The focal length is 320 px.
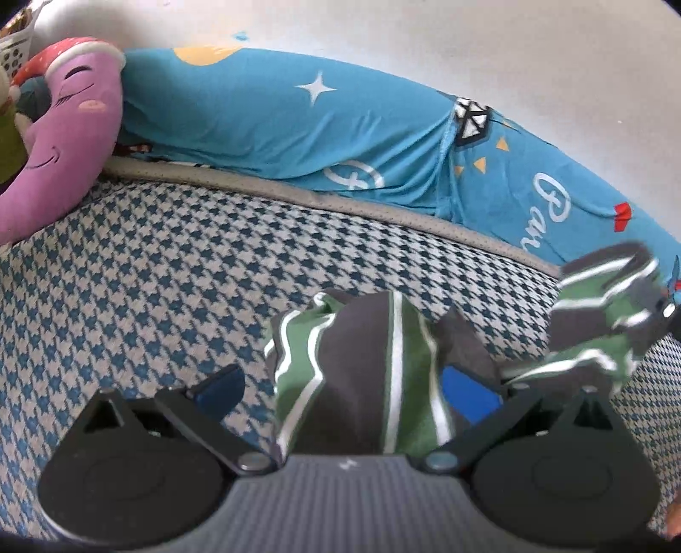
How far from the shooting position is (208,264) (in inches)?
11.08

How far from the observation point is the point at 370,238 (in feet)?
1.185

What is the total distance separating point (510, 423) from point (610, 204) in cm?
53.3

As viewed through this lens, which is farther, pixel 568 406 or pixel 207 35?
pixel 207 35

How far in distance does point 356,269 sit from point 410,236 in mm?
103

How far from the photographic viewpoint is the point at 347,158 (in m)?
0.373

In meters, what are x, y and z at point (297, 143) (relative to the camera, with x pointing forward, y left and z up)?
(0.367, 0.065, 0.188)

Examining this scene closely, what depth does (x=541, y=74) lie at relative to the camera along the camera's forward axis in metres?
0.339

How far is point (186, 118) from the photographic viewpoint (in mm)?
344

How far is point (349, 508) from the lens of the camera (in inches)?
1.83

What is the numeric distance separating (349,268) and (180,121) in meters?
0.314

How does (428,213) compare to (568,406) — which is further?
(428,213)

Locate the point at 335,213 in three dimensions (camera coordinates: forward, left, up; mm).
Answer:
(381, 17, 96)

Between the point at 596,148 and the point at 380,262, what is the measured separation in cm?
46.8

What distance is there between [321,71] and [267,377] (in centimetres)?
35.7

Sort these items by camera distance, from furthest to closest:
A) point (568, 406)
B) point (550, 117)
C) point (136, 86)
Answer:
point (550, 117)
point (136, 86)
point (568, 406)

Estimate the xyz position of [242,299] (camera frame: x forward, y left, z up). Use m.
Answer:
(0.268, 0.093, -0.006)

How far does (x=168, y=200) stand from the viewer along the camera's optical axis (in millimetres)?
320

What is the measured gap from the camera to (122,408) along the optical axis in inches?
2.69

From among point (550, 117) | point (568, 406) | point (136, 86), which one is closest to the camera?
point (568, 406)

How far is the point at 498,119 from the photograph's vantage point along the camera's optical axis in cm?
35.5

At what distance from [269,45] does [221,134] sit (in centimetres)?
16.5
